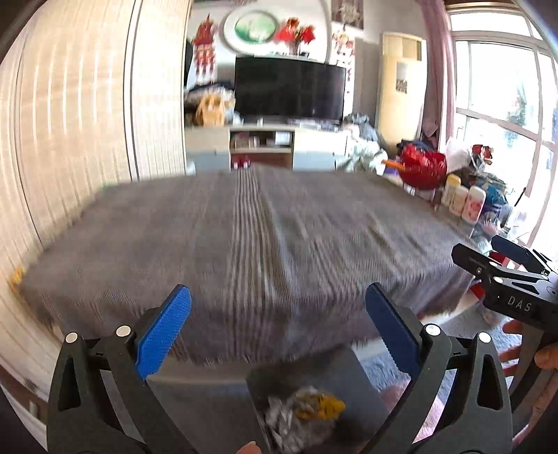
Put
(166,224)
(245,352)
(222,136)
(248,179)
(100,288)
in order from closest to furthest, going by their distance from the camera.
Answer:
(100,288) → (245,352) → (166,224) → (248,179) → (222,136)

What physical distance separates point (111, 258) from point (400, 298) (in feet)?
1.55

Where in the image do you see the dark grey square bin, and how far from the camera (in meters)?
[349,377], 0.281 meters

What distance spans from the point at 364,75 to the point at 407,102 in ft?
1.99

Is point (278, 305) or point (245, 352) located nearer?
point (278, 305)

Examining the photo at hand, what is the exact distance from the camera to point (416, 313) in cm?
35.2

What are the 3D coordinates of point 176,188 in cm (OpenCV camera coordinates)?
(-28.4, -10.2, 53.9)

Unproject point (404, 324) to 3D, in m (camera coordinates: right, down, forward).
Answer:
(0.050, 0.040, 0.070)

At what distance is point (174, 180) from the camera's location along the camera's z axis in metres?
0.60

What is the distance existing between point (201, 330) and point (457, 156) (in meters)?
1.02

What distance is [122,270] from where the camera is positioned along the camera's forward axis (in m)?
0.25

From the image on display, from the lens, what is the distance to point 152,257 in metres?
0.29

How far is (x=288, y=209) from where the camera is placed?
44.6cm

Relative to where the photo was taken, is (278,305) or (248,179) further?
(248,179)

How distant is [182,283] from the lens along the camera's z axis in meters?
0.25

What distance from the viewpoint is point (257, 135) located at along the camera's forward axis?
1.67m

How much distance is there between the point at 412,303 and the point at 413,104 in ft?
6.69

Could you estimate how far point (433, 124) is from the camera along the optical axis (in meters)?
1.59
